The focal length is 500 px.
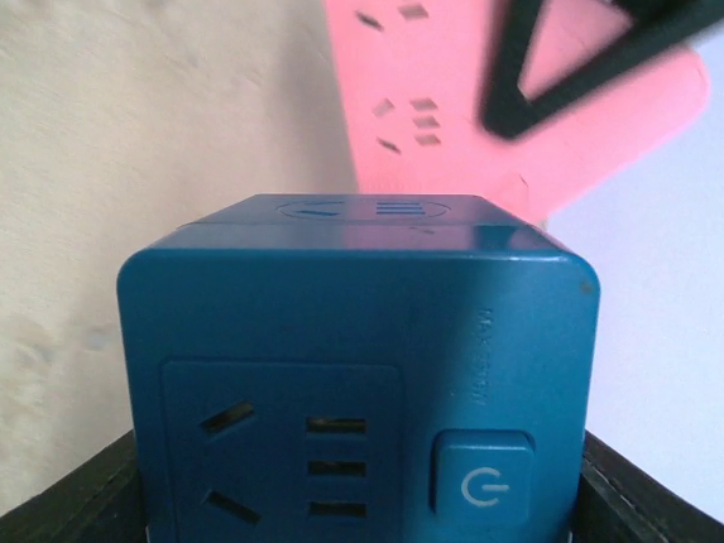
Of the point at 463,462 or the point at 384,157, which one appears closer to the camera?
the point at 463,462

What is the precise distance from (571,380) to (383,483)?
29 mm

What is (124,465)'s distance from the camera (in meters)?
0.07

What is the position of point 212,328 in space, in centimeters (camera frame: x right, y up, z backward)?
(-1.9, -0.7, -6.4)

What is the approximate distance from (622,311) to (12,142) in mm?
526

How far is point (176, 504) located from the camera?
0.07m

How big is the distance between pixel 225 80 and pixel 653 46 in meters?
0.18

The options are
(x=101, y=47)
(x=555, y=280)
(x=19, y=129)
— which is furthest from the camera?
(x=101, y=47)

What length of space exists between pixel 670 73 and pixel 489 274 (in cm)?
13.0

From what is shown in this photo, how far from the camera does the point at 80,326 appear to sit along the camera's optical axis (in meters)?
0.19

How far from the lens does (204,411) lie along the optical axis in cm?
6.7

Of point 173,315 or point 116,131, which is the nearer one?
point 173,315

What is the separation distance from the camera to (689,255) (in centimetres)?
48.0

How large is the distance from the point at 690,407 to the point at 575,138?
41.1 centimetres

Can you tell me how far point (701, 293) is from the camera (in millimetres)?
467

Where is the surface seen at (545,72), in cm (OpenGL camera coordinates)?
(5.7, 6.2, -15.3)

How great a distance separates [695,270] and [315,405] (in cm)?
52.2

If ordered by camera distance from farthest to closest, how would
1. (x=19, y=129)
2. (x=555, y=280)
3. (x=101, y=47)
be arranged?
(x=101, y=47)
(x=19, y=129)
(x=555, y=280)

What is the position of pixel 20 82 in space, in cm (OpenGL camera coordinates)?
(-12.1, 6.7, -17.0)

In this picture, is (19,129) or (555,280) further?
(19,129)

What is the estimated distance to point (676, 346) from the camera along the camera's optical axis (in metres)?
0.47

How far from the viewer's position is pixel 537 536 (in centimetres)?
7.1

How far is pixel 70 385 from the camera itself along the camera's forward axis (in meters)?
0.18
